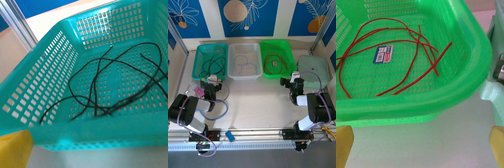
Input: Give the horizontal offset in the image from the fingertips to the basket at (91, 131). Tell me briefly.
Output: Estimate: 0.7 cm left.
